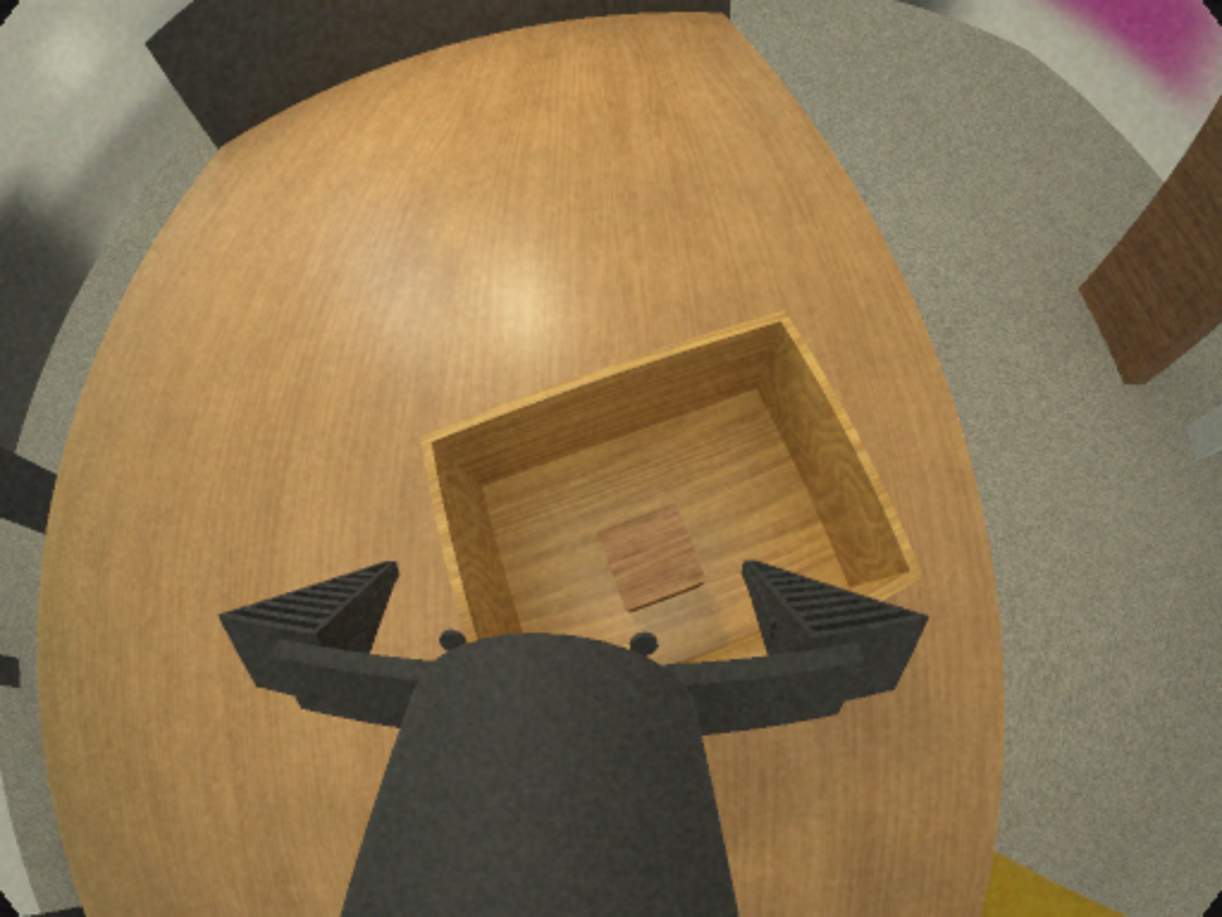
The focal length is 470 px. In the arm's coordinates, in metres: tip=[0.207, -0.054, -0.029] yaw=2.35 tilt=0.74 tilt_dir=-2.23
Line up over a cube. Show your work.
Cube: pixel (652, 557)
Spot straight below the gripper: (594, 589)
Gap right in the image ≈ 0.025 m
Gap up in the image ≈ 0.008 m
Image right, in the arm's axes = (cos(yaw), sin(yaw)) = (cos(2.35), sin(2.35)) = (-0.703, 0.711)
Image up, in the arm's axes = (-sin(yaw), cos(yaw)) = (-0.711, -0.703)
Move = gap right * image right + gap up * image up = 0.025 * (-0.703, 0.711) + 0.008 * (-0.711, -0.703) = (-0.023, 0.012) m
Target = tip + move = (0.207, -0.054) + (-0.023, 0.012) = (0.184, -0.042) m
Length of the move = sqrt((-0.023)^2 + 0.012^2) = 0.026 m
Lined up already (within 0.02 m)? 0.026 >= 0.02, so no
